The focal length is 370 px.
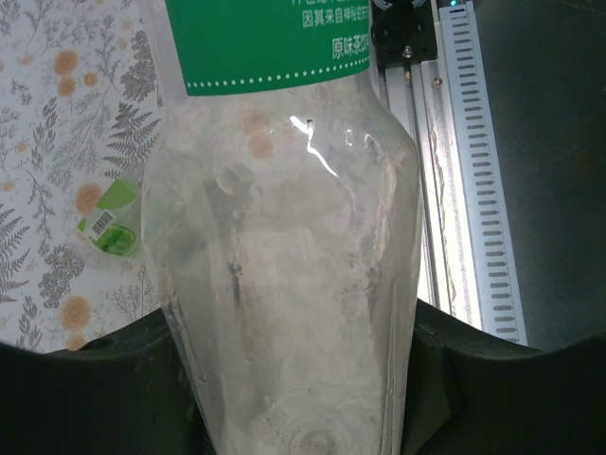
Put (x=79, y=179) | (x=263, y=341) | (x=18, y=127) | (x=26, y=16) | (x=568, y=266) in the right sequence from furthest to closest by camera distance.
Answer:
1. (x=26, y=16)
2. (x=18, y=127)
3. (x=79, y=179)
4. (x=568, y=266)
5. (x=263, y=341)

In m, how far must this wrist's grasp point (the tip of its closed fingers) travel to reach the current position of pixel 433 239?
0.291

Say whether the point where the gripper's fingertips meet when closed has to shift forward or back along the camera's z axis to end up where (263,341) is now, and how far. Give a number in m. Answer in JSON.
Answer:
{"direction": "back", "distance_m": 0.080}

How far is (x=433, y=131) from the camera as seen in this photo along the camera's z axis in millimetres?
425

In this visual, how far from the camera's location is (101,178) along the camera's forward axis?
1.596 ft

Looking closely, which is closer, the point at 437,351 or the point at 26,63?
the point at 437,351

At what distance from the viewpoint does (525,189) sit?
39.7 centimetres

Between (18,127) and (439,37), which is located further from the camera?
(18,127)

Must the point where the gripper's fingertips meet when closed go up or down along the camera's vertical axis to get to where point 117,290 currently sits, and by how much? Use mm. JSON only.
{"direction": "down", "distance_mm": 58}

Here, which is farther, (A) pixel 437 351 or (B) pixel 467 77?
(B) pixel 467 77

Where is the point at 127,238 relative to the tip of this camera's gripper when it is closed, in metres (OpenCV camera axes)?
(-0.197, -0.007, 0.271)

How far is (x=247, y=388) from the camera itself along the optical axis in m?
0.074

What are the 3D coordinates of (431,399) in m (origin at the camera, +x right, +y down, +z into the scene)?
(0.026, 0.033, 0.072)

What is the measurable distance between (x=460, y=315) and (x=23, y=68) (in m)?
0.683

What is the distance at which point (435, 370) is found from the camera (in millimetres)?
69

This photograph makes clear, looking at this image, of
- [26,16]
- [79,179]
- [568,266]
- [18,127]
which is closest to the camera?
[568,266]

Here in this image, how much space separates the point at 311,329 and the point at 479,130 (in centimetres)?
42.3

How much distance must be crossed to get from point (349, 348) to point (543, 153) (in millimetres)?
431

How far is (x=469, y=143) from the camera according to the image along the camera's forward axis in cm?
41.5

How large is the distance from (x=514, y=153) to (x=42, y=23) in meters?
0.682

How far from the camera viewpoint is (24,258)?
483 millimetres

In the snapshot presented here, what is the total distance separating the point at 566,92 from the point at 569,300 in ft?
0.750

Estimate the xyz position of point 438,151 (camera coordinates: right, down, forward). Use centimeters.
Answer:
(15.8, -8.7, 41.9)

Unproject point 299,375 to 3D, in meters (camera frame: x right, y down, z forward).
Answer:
(0.000, 0.028, 0.072)

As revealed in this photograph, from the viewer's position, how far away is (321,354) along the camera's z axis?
0.229 feet

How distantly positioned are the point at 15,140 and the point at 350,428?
62.9 cm

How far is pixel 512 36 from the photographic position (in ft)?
1.412
